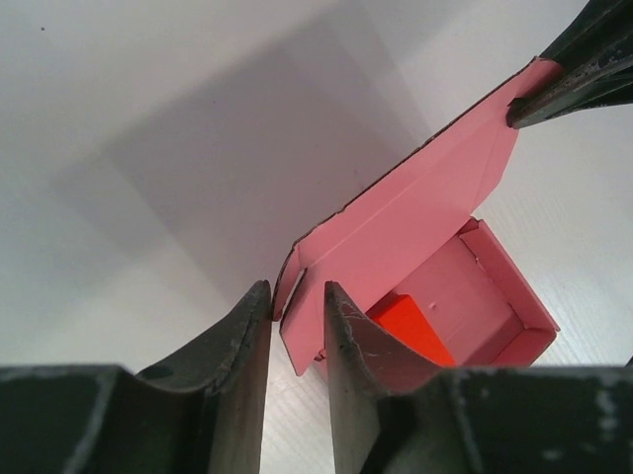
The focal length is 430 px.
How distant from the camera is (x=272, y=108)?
8.72 inches

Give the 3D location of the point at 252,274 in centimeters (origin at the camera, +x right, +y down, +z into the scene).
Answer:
(-3.3, 1.9, 22.0)

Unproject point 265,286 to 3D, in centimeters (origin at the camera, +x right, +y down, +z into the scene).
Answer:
(-1.6, 1.6, 13.6)

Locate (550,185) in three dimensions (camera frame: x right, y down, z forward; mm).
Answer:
(167, -37, 309)

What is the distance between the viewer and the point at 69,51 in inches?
7.17

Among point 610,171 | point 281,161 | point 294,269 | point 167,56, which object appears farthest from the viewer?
point 610,171

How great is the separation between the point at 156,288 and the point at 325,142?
117 millimetres

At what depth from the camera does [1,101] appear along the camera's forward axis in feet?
0.565

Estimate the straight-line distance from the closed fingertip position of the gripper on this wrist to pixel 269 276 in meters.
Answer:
0.077

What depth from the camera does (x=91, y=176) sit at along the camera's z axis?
0.187 m

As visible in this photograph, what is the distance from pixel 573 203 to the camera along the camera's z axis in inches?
12.57

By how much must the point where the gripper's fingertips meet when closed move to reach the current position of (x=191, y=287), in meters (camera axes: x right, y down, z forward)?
(-0.055, 0.007, 0.058)

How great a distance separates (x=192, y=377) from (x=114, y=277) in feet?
0.479

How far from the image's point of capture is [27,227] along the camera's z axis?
177mm

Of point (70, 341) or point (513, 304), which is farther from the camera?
point (513, 304)

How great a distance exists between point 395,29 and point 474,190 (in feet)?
0.352

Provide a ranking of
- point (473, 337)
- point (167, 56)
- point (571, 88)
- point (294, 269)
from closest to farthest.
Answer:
point (294, 269) → point (571, 88) → point (167, 56) → point (473, 337)

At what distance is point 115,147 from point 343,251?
0.382ft

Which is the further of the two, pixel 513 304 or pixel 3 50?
pixel 513 304

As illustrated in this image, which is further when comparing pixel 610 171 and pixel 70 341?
pixel 610 171

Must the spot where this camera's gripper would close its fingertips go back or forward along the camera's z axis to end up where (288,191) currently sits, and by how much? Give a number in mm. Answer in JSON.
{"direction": "forward", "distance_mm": 77}

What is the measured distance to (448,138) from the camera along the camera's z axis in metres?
0.163

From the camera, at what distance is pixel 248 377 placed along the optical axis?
0.083 m

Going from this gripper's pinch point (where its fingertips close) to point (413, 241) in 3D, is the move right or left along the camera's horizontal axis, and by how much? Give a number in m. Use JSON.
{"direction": "right", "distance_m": 0.055}

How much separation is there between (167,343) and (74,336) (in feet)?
0.134

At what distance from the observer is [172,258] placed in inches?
7.99

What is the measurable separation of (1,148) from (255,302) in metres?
0.140
